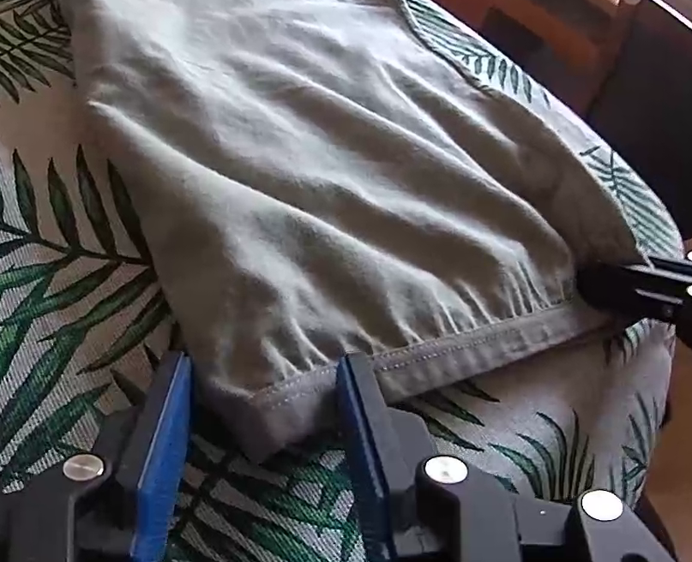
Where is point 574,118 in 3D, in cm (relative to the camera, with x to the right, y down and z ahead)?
(15.4, -10.3, 31.6)

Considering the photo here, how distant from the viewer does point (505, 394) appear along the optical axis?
0.512 ft

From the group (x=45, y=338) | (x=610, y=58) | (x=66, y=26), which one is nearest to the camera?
(x=45, y=338)

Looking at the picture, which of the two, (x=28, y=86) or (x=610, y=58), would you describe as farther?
(x=610, y=58)

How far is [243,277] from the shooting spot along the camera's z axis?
5.14 inches

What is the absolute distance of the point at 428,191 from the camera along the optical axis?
0.611 ft

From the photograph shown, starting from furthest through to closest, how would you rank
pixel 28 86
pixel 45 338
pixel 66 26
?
pixel 66 26 → pixel 28 86 → pixel 45 338

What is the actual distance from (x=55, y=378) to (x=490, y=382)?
122mm

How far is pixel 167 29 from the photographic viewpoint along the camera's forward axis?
0.647 ft

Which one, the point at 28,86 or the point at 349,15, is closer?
the point at 28,86

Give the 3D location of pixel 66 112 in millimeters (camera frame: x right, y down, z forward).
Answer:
(-99, -60, 165)

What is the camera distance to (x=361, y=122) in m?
0.196

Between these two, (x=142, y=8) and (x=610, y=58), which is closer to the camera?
(x=142, y=8)

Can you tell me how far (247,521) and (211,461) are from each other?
16 millimetres

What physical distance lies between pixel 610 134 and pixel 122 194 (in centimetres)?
76.0

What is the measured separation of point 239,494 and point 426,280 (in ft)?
0.266

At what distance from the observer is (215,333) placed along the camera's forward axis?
12.4 centimetres

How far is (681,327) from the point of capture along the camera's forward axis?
17.1 centimetres

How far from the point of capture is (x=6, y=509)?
0.065 m

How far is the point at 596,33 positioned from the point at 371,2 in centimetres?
95.4

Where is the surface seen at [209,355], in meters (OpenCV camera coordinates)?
(-0.032, 0.018, 0.122)

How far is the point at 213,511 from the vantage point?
0.350 ft

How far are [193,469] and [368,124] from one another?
0.140m
